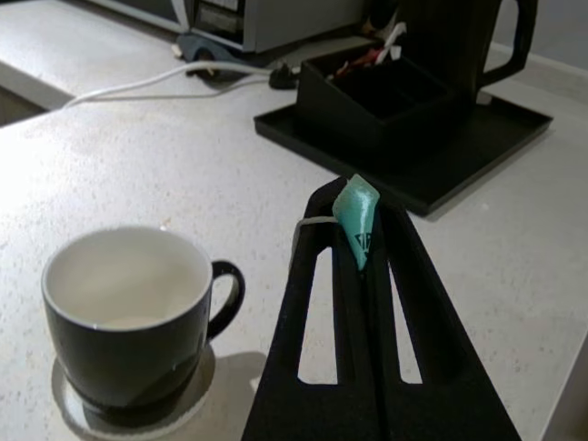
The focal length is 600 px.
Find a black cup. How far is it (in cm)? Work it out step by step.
Pixel: (130, 276)
Opposite edges: (74, 388), (177, 235)
Apparent size = sqrt((177 - 74)^2 + (388 - 235)^2) = 184 px
Actual size: about 10.5 cm
Distance = focal length * actual size / apparent size = 600 * 10.5 / 184 = 34.2 cm
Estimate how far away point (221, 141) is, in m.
0.675
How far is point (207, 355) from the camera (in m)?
0.396
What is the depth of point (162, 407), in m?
0.357
